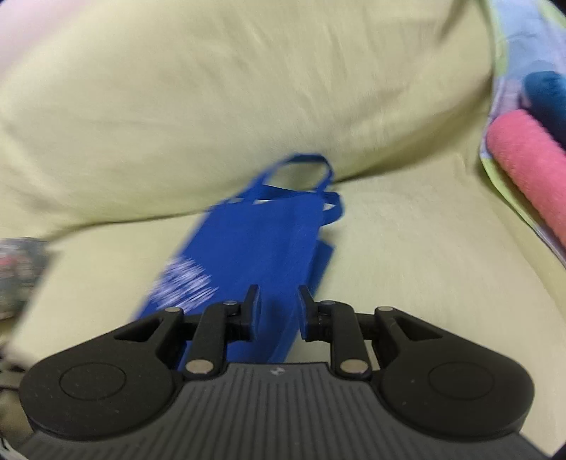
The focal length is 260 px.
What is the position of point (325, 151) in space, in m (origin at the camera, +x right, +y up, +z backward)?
(0.064, 0.102, -0.325)

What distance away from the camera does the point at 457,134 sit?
1.000 ft

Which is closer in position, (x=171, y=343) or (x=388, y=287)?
(x=171, y=343)

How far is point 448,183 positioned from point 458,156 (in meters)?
0.058

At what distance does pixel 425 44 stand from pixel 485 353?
1.134ft

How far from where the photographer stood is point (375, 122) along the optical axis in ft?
0.970

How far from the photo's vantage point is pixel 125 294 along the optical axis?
0.941ft

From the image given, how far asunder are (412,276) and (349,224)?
106 mm

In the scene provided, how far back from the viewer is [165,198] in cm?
38.4

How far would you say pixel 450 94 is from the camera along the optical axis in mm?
256

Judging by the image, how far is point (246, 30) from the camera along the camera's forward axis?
24.4 cm

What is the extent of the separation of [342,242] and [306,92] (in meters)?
0.181

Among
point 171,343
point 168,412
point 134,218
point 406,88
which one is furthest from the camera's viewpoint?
point 134,218

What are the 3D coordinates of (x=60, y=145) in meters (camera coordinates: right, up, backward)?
(-0.379, 0.149, -0.324)

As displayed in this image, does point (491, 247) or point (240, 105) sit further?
point (240, 105)

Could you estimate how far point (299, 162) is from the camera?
1.108 feet

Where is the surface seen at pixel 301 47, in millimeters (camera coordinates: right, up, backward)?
(29, 214, -252)

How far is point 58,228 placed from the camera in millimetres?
456

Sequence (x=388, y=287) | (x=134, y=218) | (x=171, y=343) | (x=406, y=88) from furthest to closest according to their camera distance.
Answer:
(x=134, y=218), (x=406, y=88), (x=388, y=287), (x=171, y=343)

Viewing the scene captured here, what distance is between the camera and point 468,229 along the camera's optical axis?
255 mm

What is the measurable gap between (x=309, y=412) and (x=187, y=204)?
1.268 ft

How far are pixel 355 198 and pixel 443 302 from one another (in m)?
0.192
